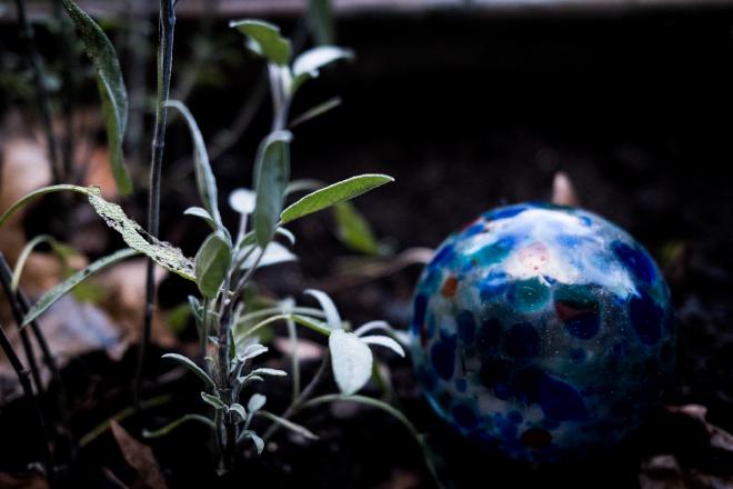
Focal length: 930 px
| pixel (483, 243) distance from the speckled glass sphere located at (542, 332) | 4.2 cm |
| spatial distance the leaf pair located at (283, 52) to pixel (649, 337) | 18.2 cm |
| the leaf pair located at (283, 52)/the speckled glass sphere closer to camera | the speckled glass sphere |
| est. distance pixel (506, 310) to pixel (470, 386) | 3.2 cm |
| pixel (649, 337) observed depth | 33.4 cm |
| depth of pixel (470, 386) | 34.1 cm |
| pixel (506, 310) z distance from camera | 33.4 cm |
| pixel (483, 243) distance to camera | 35.0 cm |
